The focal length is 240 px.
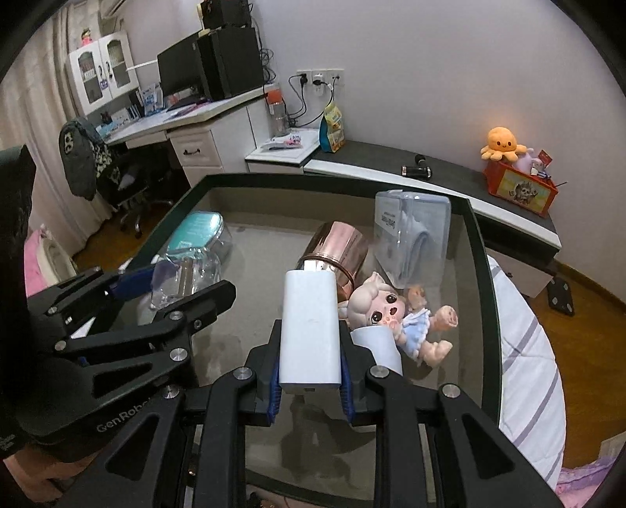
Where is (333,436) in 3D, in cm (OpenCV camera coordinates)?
(1.6, 11.0, 12.9)

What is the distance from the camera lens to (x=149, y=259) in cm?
19.2

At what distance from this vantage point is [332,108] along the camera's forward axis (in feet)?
3.12

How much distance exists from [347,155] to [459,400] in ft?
3.64

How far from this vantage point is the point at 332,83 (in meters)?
0.92

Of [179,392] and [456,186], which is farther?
[456,186]

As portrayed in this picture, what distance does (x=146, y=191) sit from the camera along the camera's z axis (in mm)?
1435

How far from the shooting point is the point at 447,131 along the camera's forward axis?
2.785 ft

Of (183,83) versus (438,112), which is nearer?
(438,112)

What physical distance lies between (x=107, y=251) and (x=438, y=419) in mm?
2181

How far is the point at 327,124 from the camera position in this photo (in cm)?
93.5

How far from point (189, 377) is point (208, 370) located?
101 mm

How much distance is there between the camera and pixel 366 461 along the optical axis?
11.4 cm

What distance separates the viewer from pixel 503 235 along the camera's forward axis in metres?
0.73

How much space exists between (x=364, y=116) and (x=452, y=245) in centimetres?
108.2

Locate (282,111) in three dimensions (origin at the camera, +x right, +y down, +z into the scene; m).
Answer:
(-0.135, -0.817, 1.060)

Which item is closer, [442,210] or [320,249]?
[442,210]

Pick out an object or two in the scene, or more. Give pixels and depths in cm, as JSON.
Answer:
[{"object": "smooth white rectangular power bank", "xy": [310, 332], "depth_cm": 8.7}, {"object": "blue dress", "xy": [415, 329], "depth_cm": 12.9}, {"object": "white cylinder", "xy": [377, 344], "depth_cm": 11.4}]
